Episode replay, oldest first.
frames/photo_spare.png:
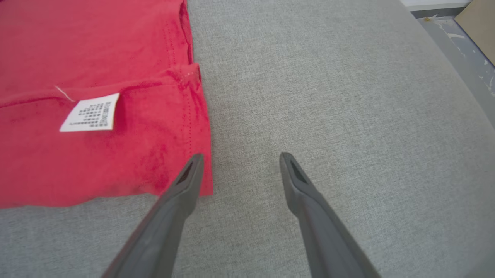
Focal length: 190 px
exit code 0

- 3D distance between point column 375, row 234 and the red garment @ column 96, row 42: 264 millimeters.
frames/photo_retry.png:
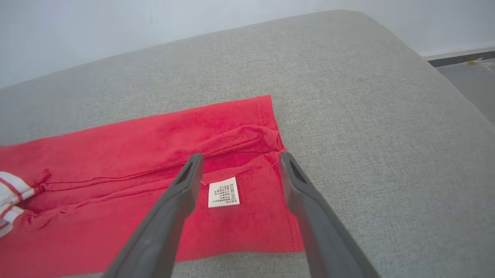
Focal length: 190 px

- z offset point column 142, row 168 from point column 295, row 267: 50 millimeters.
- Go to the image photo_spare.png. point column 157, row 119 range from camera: 134 millimeters.
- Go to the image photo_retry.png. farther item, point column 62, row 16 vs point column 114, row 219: Point column 62, row 16.
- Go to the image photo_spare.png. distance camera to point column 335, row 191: 136 millimeters.
